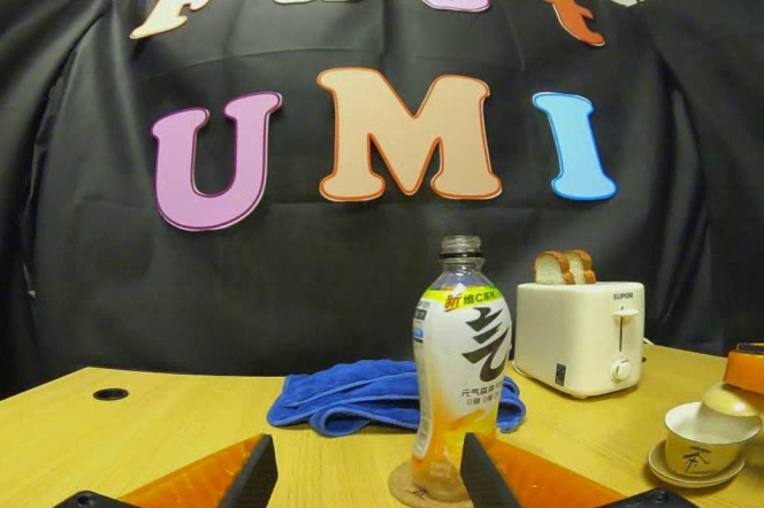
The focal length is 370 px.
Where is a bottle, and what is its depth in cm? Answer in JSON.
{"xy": [465, 322], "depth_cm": 20.3}
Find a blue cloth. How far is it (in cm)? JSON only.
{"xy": [357, 394], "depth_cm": 37.6}
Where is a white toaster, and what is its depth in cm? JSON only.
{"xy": [578, 320], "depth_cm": 40.4}
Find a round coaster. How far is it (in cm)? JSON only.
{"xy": [409, 492], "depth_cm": 23.6}
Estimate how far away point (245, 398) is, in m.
0.47
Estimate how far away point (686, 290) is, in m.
0.71
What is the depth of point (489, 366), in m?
0.20
